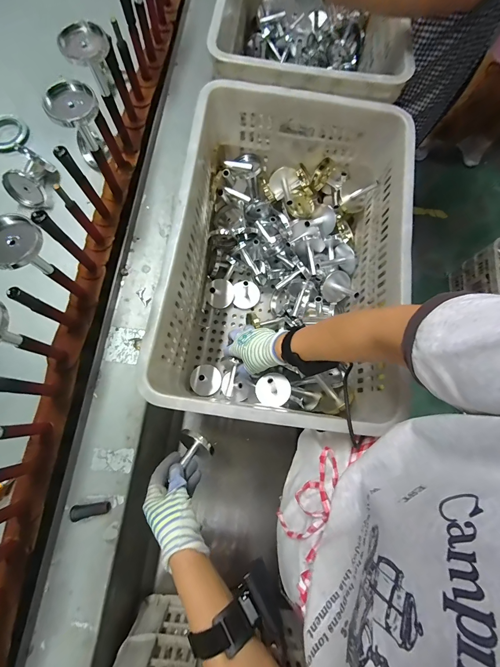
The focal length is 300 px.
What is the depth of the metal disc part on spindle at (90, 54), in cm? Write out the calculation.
Opposite edges: (57, 36), (113, 94)
Real size ~ 11.9 cm
Size in the image = sqrt((113 - 57)**2 + (94 - 36)**2) = 81 px
Depth = focal length * real size / size in the image = 300 * 11.9 / 81 = 44.1 cm
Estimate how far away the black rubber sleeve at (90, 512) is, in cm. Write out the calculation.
Opposite edges: (69, 515), (111, 504)
Real size ~ 6.5 cm
Size in the image = sqrt((111 - 69)**2 + (515 - 504)**2) = 43 px
Depth = focal length * real size / size in the image = 300 * 6.5 / 43 = 45.3 cm
